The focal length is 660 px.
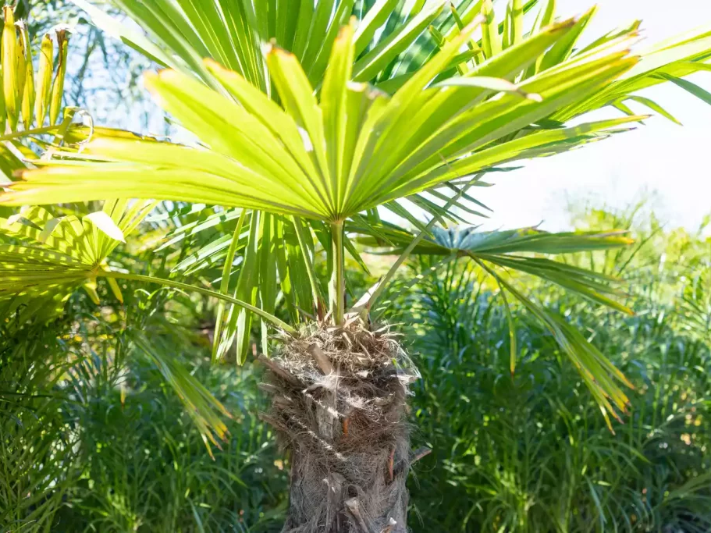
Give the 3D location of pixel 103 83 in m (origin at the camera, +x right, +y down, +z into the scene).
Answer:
(-0.92, -0.66, 2.37)

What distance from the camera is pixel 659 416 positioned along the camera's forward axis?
204cm

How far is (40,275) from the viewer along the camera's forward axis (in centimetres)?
109

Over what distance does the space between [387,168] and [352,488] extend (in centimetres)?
53

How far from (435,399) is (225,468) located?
0.66 meters

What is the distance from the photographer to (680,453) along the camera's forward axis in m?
2.05

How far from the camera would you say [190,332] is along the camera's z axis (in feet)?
7.68

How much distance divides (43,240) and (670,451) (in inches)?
76.0

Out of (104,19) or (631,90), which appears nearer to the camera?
(104,19)

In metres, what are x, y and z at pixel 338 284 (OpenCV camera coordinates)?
(-0.03, 0.03, 1.04)

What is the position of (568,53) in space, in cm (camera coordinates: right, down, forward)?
(37, -37, 115)

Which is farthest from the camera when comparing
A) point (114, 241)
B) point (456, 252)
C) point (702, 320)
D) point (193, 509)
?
point (702, 320)

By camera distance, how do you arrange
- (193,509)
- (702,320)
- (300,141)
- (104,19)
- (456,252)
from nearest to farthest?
1. (300,141)
2. (104,19)
3. (456,252)
4. (193,509)
5. (702,320)

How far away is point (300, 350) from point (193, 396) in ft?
0.66

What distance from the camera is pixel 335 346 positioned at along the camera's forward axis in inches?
41.6

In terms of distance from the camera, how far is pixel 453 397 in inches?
78.4

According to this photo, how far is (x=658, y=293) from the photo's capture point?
2.31m

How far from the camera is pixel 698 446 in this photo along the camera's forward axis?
2.08 meters

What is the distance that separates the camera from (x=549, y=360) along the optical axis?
2022mm

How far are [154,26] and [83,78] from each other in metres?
1.47

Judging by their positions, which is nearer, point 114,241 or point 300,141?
point 300,141

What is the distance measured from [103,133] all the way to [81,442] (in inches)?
42.0

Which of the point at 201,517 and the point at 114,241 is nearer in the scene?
the point at 114,241
